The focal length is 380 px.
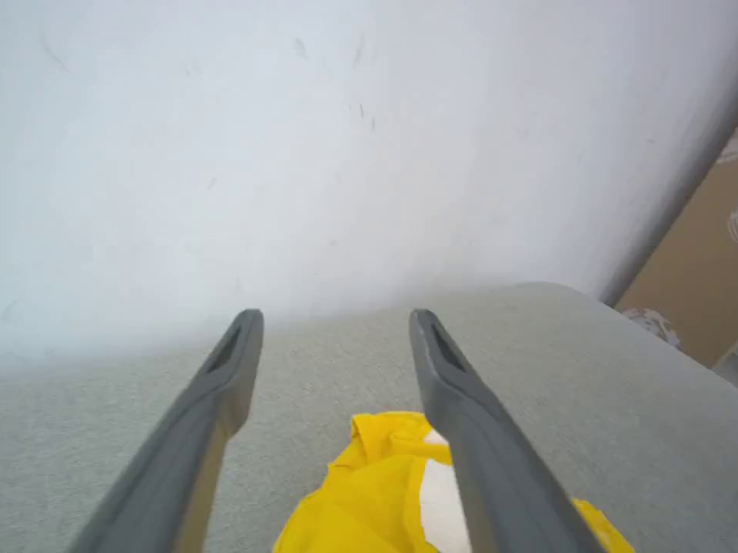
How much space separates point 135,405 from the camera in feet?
0.906

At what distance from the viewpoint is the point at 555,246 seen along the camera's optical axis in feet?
2.508

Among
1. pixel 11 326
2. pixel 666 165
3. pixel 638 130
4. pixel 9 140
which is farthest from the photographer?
pixel 666 165

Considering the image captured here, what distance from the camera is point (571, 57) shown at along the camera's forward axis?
49.8cm

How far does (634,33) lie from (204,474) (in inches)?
28.43

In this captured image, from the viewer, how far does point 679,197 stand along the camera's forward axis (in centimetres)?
92.8

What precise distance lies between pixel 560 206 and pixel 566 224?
6.6cm

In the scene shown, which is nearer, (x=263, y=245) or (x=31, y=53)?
(x=31, y=53)

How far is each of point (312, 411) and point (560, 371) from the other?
0.921ft

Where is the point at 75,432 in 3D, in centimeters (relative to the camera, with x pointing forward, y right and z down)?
(24.7, -20.1, 10.7)

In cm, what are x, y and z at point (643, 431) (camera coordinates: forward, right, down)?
(36.8, 26.0, 14.8)

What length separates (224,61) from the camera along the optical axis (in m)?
0.314

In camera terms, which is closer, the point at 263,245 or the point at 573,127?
the point at 263,245

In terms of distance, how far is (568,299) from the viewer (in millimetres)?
605

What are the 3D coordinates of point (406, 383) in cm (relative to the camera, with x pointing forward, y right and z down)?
(35.4, 3.4, 9.9)

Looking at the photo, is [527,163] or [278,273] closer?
[278,273]

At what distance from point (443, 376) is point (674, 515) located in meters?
0.352

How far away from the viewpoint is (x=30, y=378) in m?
0.280

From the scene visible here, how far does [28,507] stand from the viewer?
0.656 ft

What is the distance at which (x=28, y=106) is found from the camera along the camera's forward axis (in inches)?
10.55

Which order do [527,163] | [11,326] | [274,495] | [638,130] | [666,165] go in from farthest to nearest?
[666,165], [638,130], [527,163], [11,326], [274,495]

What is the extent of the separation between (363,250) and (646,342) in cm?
41.4

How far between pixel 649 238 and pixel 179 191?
1081mm
